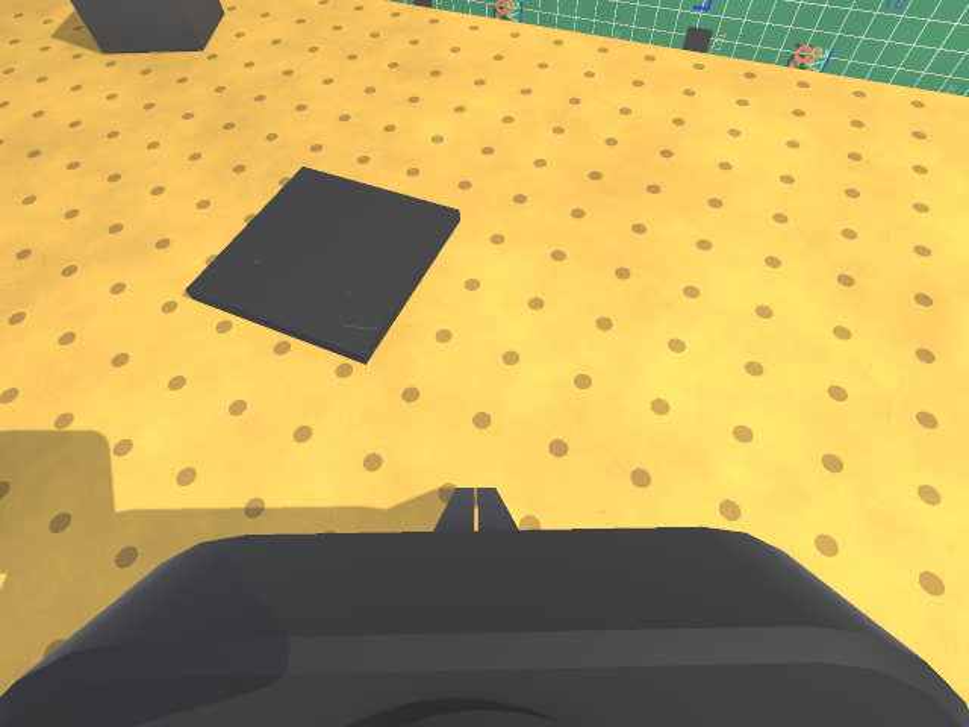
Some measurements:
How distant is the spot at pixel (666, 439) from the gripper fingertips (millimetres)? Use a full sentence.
The separation between the fingertips and the spot at pixel (666, 439) measures 69 millimetres.
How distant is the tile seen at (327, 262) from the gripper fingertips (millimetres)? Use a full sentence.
The separation between the fingertips and the tile seen at (327, 262) measures 120 millimetres.
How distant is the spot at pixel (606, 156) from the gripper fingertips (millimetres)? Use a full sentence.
The separation between the fingertips and the spot at pixel (606, 156) measures 187 millimetres.
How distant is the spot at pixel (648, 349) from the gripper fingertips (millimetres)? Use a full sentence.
The separation between the fingertips and the spot at pixel (648, 349) measures 88 millimetres.
